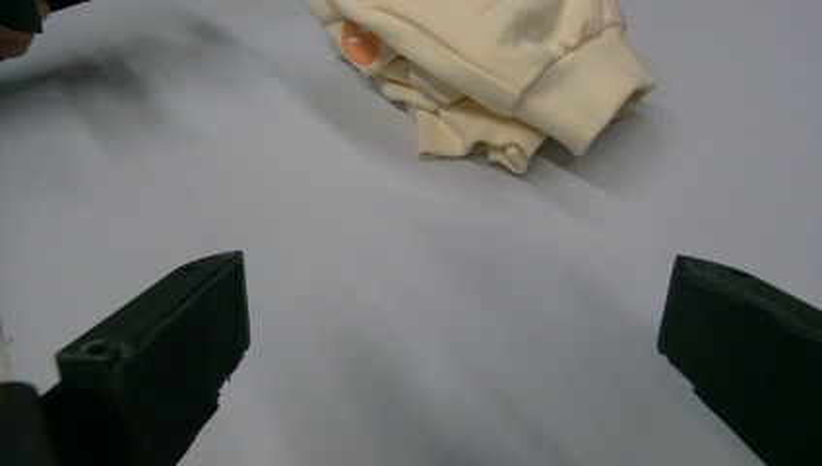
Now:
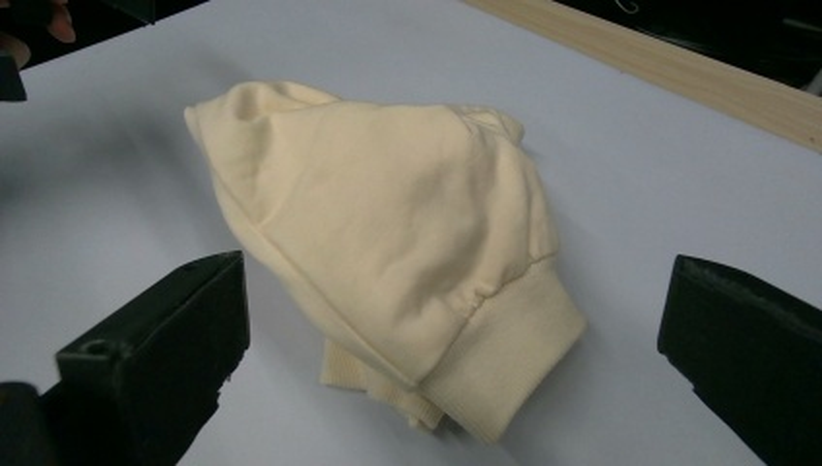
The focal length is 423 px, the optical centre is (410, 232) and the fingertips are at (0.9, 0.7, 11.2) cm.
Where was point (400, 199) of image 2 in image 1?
out of view
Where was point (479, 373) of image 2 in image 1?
[571, 95]
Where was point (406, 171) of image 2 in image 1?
out of view
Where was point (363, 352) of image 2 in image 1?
[471, 74]
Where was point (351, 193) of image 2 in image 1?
out of view
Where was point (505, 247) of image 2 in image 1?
[583, 8]
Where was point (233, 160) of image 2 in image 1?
out of view
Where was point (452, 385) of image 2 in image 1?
[549, 101]
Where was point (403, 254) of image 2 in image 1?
[501, 2]
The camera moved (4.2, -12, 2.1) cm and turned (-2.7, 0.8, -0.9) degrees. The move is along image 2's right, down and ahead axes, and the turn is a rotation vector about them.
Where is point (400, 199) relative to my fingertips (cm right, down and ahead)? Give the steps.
Same point in image 1: out of view, so can't triangulate
Depth ≈ 17.0 cm
Right of the camera = (x − centre x) × depth / focal length = (400 − 410) × 17.0 / 423 = -0.4 cm
Down from the camera = (y − centre y) × depth / focal length = (199 − 232) × 17.0 / 423 = -1.3 cm
Offset = (right, down, depth) − fingertips = (-0.4, -1.3, 17.0) − (0.9, 0.7, 11.2) = (-1.3, -2.0, 5.8) cm
Between the fingers? no
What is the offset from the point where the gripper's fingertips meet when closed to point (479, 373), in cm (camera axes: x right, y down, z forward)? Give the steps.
Same point in image 1: (571, 95)
Lens distortion: small
Without the rotation = (571, 95) rotated by (2.7, -0.8, 0.9) degrees = (569, 76)
Parallax in y = 76 − 373 = -297 px
Pixels from centre = 76 − 232 = -156 px
Depth = (focal length × move down − pixels from centre × move ahead) / parallax = (423 × (-12) − (-156) × 2.1) / (-297) = (-5076 − (-327.6)) / (-297) = -4748.4 / (-297) = 16.0 cm
Right of the camera = (x − centre x) × depth / focal length = (479 − 410) × 16.0 / 423 = 2.6 cm
Down from the camera = (y − centre y) × depth / focal length = (373 − 232) × 16.0 / 423 = 5.3 cm
Offset = (right, down, depth) − fingertips = (2.6, 5.3, 16.0) − (0.9, 0.7, 11.2) = (1.7, 4.6, 4.8) cm
Between the fingers? no
